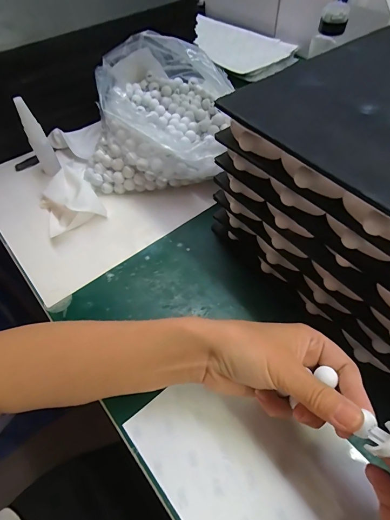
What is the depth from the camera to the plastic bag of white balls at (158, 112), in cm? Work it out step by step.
Edge pixels: (149, 30), (148, 191)
True size across the view ≈ 22.8 cm
Apparent size = √((149 - 148)² + (191 - 30)²) = 161 px
Focal length ≈ 320 px
Depth = focal length × true size / apparent size = 320 × 22.8 / 161 = 45.3 cm
